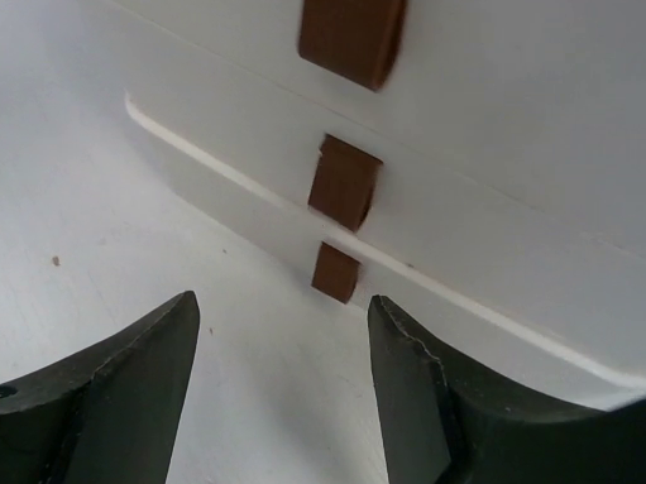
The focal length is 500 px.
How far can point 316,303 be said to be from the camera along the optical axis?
274mm

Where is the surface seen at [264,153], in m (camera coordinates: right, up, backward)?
(-0.024, 0.036, -0.202)

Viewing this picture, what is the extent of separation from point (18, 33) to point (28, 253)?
0.181 meters

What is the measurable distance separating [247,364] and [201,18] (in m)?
0.172

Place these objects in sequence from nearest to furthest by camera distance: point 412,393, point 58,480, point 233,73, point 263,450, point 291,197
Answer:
point 58,480, point 412,393, point 233,73, point 291,197, point 263,450

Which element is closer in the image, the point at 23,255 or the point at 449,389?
the point at 449,389

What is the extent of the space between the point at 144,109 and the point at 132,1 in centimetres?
6.9

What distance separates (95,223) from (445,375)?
0.265 meters

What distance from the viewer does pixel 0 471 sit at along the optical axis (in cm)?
5.3

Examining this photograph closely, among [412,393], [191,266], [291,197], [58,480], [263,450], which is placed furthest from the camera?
[191,266]

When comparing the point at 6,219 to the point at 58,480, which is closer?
the point at 58,480

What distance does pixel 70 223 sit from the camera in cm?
29.5

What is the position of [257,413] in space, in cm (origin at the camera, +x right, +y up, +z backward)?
(-3.4, -8.9, -25.2)

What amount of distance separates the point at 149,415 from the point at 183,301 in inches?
1.53

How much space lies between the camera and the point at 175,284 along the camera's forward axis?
0.279 meters

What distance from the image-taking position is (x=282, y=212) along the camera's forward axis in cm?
22.7

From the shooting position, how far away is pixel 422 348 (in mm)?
101

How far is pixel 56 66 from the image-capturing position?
34.3 cm

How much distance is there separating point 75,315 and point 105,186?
83 millimetres

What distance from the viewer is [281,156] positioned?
0.641 ft

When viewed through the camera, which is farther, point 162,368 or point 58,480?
point 162,368

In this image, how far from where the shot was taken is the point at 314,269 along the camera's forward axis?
26.5cm

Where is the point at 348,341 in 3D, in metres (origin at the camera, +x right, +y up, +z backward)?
(0.013, -0.054, -0.266)
